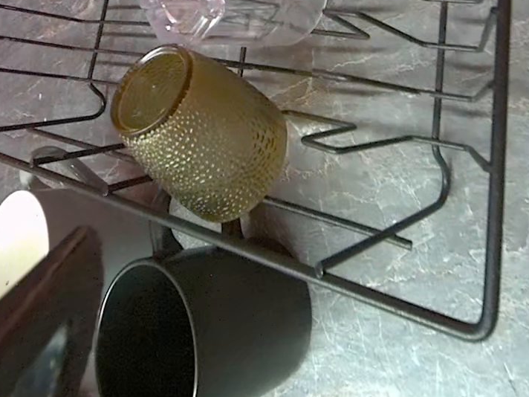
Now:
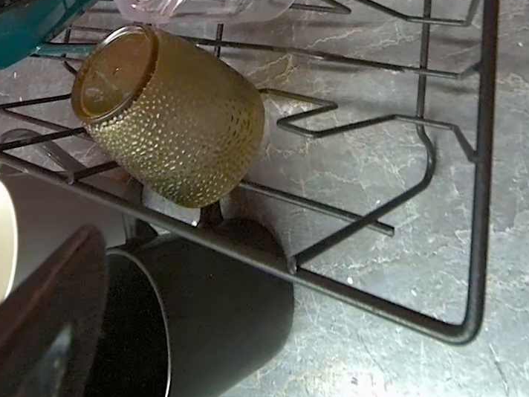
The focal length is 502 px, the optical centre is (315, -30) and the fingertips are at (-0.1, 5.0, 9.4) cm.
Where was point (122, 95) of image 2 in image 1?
[159, 110]
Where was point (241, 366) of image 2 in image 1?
[259, 382]
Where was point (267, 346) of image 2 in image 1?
[286, 364]
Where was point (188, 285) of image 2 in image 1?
[213, 298]
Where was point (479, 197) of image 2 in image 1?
[493, 205]
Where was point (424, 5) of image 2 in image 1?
[439, 32]
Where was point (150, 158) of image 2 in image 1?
[182, 171]
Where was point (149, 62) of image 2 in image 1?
[184, 80]
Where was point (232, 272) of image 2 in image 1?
[254, 289]
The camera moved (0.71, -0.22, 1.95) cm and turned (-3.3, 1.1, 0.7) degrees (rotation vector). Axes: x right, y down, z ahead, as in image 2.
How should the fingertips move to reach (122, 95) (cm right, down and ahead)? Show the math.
In image 1: (159, 110)
Lens distortion: small
Without the rotation = (159, 110) rotated by (3.3, -1.1, -0.7) degrees = (152, 82)
Parallax in x = 152 - 122 = 30 px
Pixels from centre = 152 - 315 = -163 px
Depth = (focal length · move right - pixels from centre · move ahead) / parallax = (502 · 0.71 - (-163) · 1.95) / 30 = (356.42 - (-317.85)) / 30 = 674.27 / 30 = 22.5 cm
Right of the camera ≈ -8.6 cm
Down from the camera ≈ 5.2 cm
From the fingertips = (right, down, depth) - fingertips = (-8.6, 5.2, 22.5) - (-0.1, 5.0, 9.4) = (-8.5, 0.2, 13.1) cm
If I closed now, would that point be between the fingertips? no
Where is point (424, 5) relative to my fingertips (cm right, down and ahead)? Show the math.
In image 1: (439, 32)
Lens distortion: small
Without the rotation = (439, 32) rotated by (3.3, -1.1, -0.7) degrees = (429, 1)
Parallax in x = 429 - 424 = 5 px, too small to triangulate
Depth by eye ≈ 27.7 cm
Right of the camera = (x - centre x) · depth / focal length = (424 - 315) · 27.7 / 502 = 6.0 cm
Down from the camera = (y - centre y) · depth / focal length = (5 - (-30)) · 27.7 / 502 = 1.9 cm
From the fingertips = (right, down, depth) - fingertips = (6.0, 1.9, 27.7) - (-0.1, 5.0, 9.4) = (6.1, -3.1, 18.3) cm
If I closed now, would that point be between the fingertips? no
